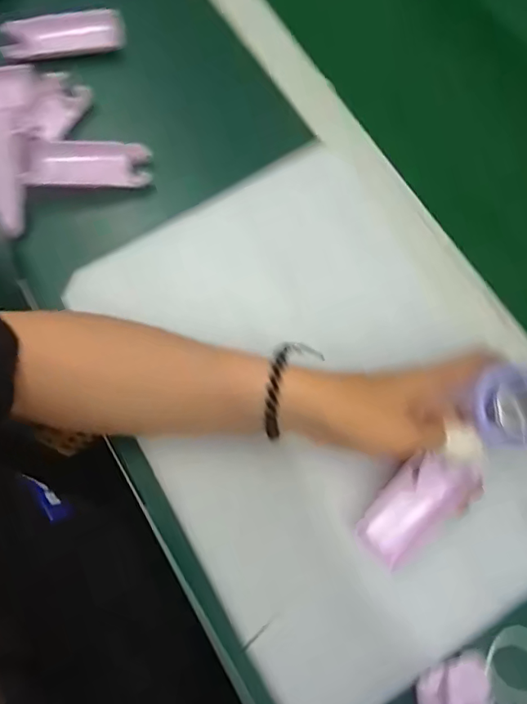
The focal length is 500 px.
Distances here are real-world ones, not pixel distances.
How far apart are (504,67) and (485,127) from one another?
67 millimetres

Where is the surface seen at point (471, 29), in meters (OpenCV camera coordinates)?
(0.255, -0.393, 0.626)

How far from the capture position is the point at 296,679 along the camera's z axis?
33.8 cm

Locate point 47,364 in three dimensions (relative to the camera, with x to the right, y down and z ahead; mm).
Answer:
(-139, 9, 330)

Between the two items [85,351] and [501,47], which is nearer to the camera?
[85,351]

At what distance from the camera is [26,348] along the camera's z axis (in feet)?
1.09

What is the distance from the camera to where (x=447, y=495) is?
0.35 meters

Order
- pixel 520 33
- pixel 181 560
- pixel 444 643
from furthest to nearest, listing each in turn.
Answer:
pixel 520 33
pixel 181 560
pixel 444 643

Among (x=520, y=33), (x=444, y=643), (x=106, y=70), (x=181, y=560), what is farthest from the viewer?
(x=520, y=33)

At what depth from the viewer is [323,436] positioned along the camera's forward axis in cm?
34.0

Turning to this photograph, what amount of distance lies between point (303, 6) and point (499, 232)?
0.98m

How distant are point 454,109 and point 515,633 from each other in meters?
0.61

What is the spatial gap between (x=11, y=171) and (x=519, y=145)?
0.58 metres

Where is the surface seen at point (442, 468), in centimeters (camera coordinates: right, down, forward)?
(12.9, 8.4, 35.3)

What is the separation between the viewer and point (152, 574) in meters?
0.39

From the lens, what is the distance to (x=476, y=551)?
35.3cm

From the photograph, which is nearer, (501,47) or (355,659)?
(355,659)

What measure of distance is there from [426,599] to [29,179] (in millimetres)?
471

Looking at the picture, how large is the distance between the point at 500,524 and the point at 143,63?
0.54m

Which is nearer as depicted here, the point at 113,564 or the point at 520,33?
the point at 113,564

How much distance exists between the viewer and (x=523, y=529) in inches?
13.81

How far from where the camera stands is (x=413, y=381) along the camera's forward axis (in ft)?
1.09

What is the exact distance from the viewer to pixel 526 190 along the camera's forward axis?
65.2 centimetres
